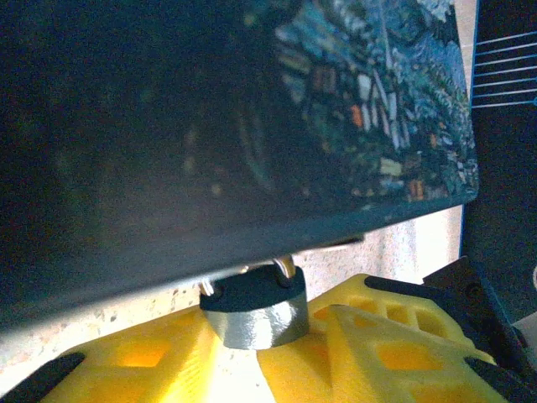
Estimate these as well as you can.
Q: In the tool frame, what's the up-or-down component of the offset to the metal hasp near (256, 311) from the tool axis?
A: 1.4cm up.
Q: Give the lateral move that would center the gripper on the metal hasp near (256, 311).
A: 0.4cm left.
